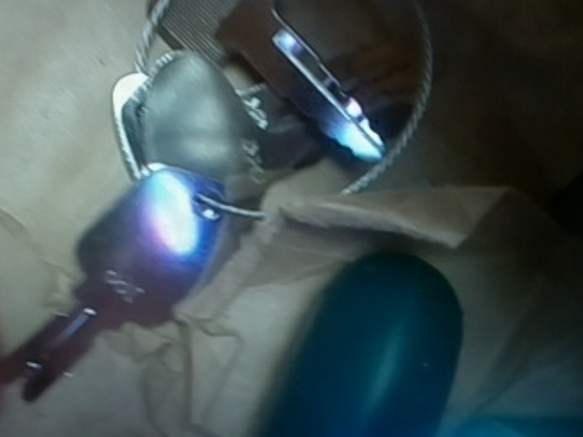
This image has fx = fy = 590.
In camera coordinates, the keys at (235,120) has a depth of 10.4 centimeters.
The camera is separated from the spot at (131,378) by 10.1 centimeters.
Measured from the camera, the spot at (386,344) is 9.6 centimeters away.
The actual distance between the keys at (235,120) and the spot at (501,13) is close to 5.3 centimeters.
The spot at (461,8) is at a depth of 11.5 centimeters.
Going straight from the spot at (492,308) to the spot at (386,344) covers 2.6 centimeters.
